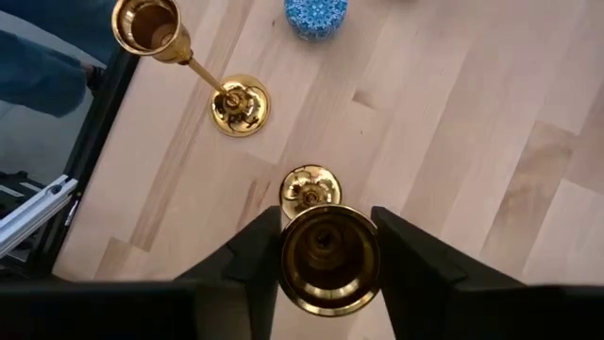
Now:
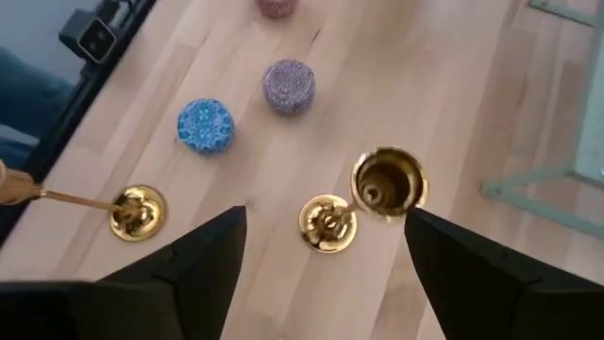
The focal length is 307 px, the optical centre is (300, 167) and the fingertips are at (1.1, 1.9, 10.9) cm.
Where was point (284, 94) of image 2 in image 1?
out of view
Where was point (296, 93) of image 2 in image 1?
out of view
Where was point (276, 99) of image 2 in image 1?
out of view
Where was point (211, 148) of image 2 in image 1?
[326, 29]
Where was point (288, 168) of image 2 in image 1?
[403, 58]
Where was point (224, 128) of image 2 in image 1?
[340, 4]
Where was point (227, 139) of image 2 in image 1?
[342, 19]
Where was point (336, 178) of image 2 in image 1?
[458, 70]
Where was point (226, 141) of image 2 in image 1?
[341, 21]
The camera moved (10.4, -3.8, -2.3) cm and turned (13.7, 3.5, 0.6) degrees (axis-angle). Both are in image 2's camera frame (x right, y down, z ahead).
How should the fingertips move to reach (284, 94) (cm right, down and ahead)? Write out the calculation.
Same point in image 1: out of view, so can't triangulate
Depth ≈ 35.6 cm
Right of the camera = (x - centre x) * depth / focal length = (284 - 300) * 35.6 / 307 = -1.9 cm
Down from the camera = (y - centre y) * depth / focal length = (94 - 167) * 35.6 / 307 = -8.5 cm
From the fingertips = (right, down, depth) - fingertips = (-1.9, -8.5, 35.6) - (1.1, 1.9, 10.9) = (-3.0, -10.4, 24.7) cm
Between the fingers? no
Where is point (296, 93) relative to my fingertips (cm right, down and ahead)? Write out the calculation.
Same point in image 1: out of view, so can't triangulate
Depth ≈ 35.7 cm
Right of the camera = (x - centre x) * depth / focal length = (296 - 300) * 35.7 / 307 = -0.5 cm
Down from the camera = (y - centre y) * depth / focal length = (93 - 167) * 35.7 / 307 = -8.6 cm
From the fingertips = (right, down, depth) - fingertips = (-0.5, -8.6, 35.7) - (1.1, 1.9, 10.9) = (-1.6, -10.5, 24.8) cm
Between the fingers? no
